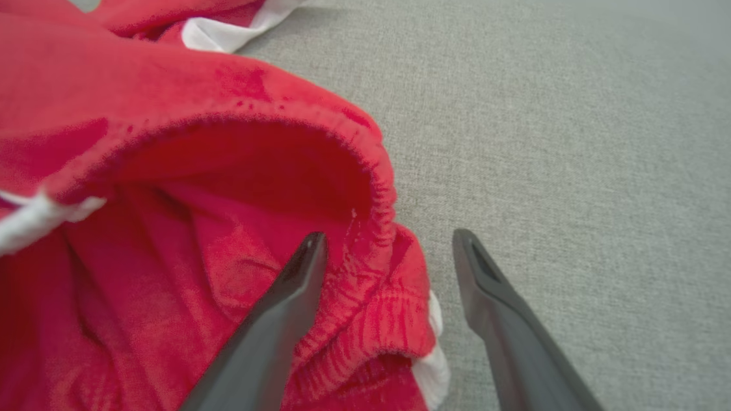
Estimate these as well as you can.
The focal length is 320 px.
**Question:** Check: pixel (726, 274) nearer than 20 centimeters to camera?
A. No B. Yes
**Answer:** B

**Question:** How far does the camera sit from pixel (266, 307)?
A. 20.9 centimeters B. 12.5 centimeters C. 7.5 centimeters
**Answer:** C

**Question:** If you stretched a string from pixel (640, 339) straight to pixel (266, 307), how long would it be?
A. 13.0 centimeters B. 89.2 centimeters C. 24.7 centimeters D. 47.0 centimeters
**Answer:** A

